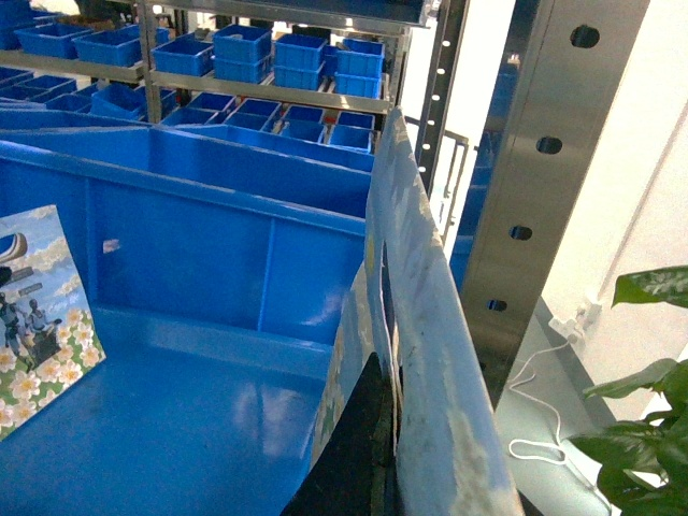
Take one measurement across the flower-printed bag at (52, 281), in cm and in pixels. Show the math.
Real size: about 16.6 cm
Endpoints: (52, 206), (52, 400)
Size in the image = 400 - 206 = 194 px
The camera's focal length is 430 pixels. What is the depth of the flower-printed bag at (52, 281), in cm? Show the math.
Distance from the camera = focal length * real size / size in the image = 430 * 16.6 / 194 = 36.8 cm
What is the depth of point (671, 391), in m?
0.851
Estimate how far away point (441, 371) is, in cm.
6.9
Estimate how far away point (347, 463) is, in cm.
6.6
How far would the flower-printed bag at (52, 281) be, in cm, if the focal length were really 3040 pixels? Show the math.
Distance from the camera = focal length * real size / size in the image = 3040 * 16.6 / 194 = 260.1 cm
